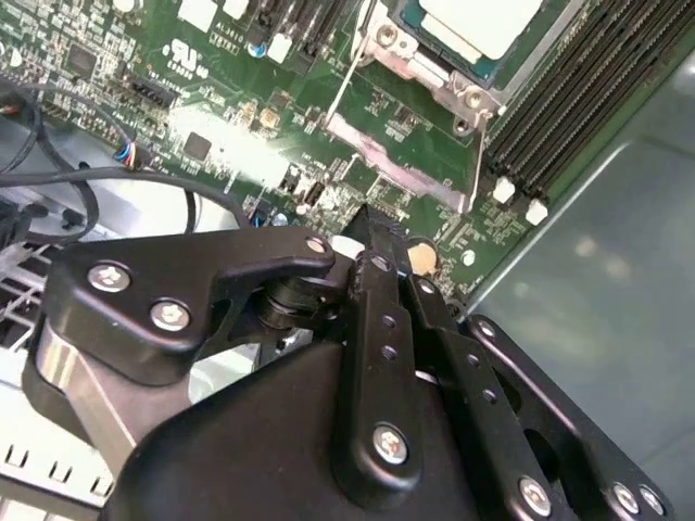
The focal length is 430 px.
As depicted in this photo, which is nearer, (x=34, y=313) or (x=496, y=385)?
(x=496, y=385)

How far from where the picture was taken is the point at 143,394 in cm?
6.8

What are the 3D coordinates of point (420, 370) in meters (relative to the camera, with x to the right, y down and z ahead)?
(0.018, 0.028, 0.106)

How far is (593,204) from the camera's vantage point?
0.196 metres

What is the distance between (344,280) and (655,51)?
174 millimetres

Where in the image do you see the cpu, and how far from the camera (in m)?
[483,20], 0.172 m

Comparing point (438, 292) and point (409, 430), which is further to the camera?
point (438, 292)

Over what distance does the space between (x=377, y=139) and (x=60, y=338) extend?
16.3 cm

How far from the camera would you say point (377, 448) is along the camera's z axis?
2.47 inches

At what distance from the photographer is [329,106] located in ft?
0.645

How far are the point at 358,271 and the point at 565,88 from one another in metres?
0.140

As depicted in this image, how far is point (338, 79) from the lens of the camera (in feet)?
0.627

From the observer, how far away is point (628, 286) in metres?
0.208

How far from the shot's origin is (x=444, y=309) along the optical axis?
0.412ft

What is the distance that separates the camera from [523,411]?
107mm

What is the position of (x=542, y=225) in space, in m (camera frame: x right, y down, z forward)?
(0.100, -0.016, 0.218)

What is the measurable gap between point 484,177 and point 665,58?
0.092m

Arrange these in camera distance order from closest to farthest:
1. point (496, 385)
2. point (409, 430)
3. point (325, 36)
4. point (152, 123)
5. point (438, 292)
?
point (409, 430)
point (496, 385)
point (438, 292)
point (325, 36)
point (152, 123)
